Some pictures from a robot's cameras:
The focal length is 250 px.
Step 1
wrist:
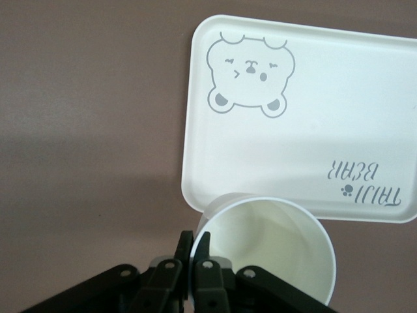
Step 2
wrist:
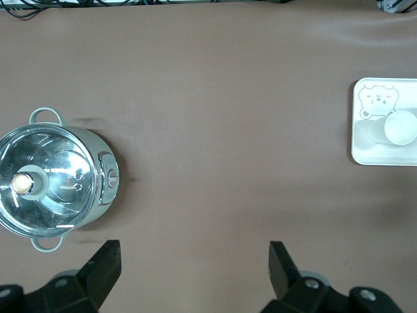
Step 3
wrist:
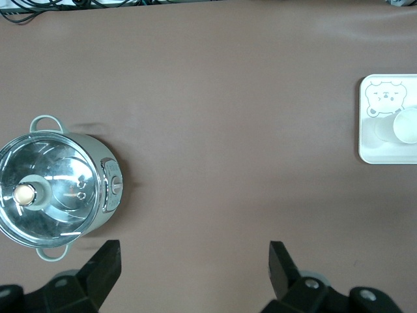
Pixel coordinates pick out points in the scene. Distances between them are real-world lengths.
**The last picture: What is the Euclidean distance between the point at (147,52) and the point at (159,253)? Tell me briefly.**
Best guess: 513 millimeters.

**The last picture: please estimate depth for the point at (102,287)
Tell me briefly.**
I'd say 127 millimeters.

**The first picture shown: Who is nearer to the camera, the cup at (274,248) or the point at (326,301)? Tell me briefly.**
The point at (326,301) is in front.

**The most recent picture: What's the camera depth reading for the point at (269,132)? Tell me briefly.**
Approximately 637 millimeters.

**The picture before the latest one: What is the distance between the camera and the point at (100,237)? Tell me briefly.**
About 659 millimeters.

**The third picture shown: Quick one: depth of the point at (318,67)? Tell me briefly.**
It's about 630 millimeters away.

